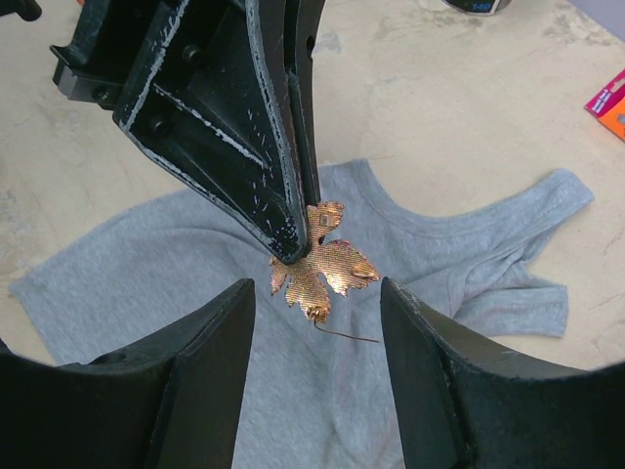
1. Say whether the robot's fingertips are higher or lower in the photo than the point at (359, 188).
Lower.
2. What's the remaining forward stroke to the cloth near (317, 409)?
2.0 centimeters.
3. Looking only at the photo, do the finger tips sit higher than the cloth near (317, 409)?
Yes.
